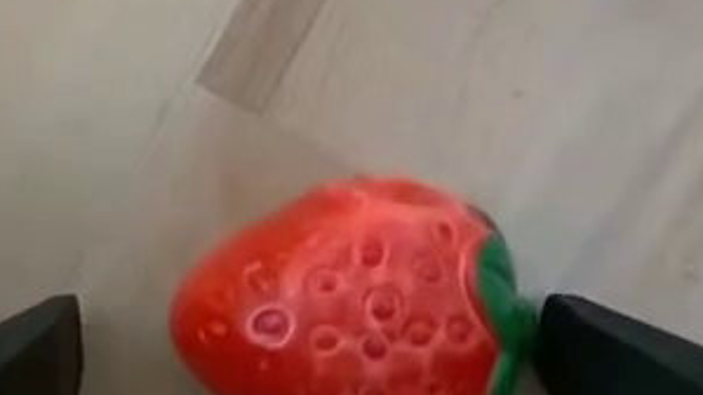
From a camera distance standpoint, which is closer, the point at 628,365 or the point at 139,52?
the point at 628,365

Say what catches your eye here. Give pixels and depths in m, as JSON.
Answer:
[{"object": "small red toy strawberry", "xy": [349, 325], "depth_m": 0.092}]

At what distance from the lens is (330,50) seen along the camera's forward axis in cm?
11.6

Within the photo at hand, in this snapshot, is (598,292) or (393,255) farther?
(598,292)

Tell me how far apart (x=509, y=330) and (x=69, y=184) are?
0.213ft

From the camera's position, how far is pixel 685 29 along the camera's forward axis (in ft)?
0.40

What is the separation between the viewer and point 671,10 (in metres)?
0.12

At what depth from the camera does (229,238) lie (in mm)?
111

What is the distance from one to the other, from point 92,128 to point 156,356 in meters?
0.04

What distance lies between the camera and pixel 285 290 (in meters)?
0.09

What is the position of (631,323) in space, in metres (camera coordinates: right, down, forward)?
(0.034, 0.016, 0.101)

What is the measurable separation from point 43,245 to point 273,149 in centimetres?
3.7

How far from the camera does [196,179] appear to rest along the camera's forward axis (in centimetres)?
11.1

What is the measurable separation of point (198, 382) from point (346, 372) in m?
0.03

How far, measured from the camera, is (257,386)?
9.3 centimetres

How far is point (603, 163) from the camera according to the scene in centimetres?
11.9

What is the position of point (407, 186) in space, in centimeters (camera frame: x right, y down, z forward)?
(0.7, -0.1, 10.3)
